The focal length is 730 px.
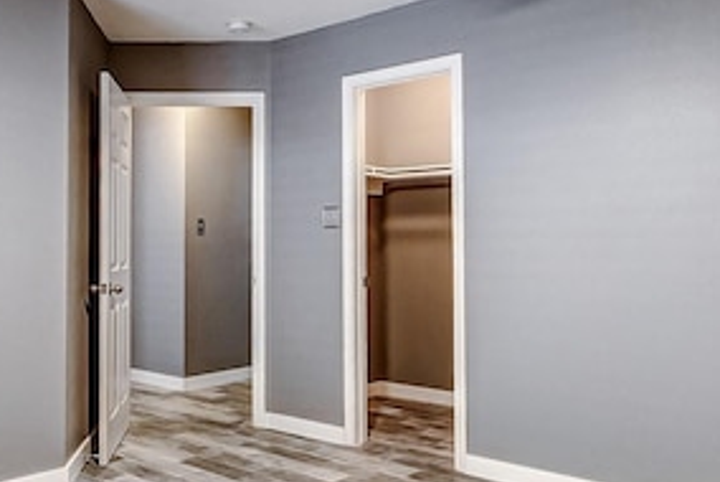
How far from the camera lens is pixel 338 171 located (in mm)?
4442

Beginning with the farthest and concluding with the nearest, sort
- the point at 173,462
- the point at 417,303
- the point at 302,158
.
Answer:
the point at 417,303, the point at 302,158, the point at 173,462

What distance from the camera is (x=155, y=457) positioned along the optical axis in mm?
3967

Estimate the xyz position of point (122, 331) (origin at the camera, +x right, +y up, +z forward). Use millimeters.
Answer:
(-1463, -551, 4289)

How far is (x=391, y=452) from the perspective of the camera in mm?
4283

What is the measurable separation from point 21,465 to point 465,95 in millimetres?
2911

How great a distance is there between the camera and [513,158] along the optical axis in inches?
152

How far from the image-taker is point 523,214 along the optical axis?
3838 mm

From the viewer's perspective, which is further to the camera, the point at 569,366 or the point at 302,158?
the point at 302,158

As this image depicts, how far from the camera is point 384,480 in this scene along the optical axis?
3.78 m

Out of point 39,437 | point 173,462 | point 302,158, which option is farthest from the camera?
point 302,158

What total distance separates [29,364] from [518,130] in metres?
2.68

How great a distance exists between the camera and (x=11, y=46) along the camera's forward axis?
3.21 metres

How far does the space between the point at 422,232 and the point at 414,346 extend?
870 millimetres

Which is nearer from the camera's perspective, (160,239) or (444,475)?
(444,475)

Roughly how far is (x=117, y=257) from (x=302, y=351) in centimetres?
131

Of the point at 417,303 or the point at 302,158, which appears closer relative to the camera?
the point at 302,158

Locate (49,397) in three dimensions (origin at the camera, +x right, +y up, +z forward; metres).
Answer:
(-1.51, -0.76, 3.34)

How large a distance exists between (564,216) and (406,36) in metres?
1.34

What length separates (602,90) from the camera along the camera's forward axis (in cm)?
362

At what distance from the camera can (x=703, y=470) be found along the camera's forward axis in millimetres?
3362

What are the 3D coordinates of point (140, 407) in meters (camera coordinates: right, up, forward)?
(-1.64, -1.23, 5.22)

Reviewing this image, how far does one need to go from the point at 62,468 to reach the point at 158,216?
2.96 m
